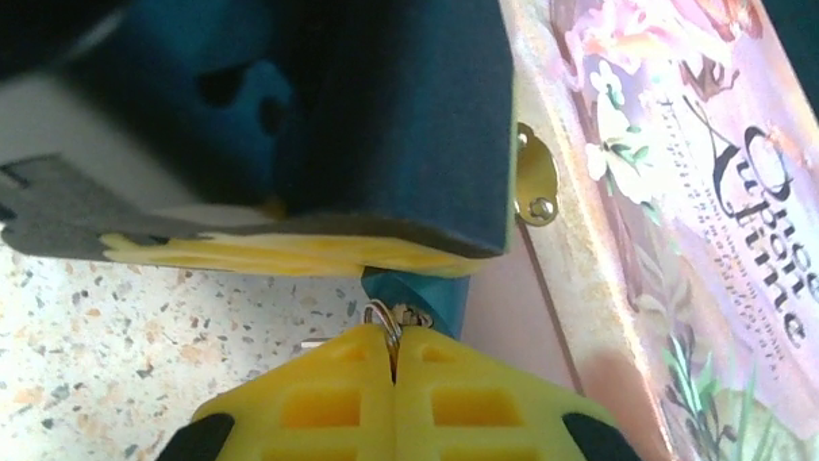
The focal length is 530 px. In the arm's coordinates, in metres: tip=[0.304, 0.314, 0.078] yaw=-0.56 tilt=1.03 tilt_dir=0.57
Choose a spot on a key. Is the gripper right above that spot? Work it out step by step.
Key: at (384, 317)
Where the gripper would land: (254, 371)
Gap right in the image ≈ -0.004 m
Gap up in the image ≈ 0.006 m
Image right, in the arm's axes = (cos(yaw), sin(yaw)) = (cos(-0.56), sin(-0.56)) = (0.847, -0.531)
Image up, in the arm's axes = (-sin(yaw), cos(yaw)) = (0.531, 0.847)
Move = gap right × image right + gap up × image up = -0.004 × (0.847, -0.531) + 0.006 × (0.531, 0.847) = (0.000, 0.007) m
New position = tip + move = (0.304, 0.314) + (0.000, 0.007) = (0.304, 0.321) m
Distance to move = √(0.000² + 0.007²) = 0.007 m
Lined up (within 0.02 m)? 0.007 < 0.02, so yes
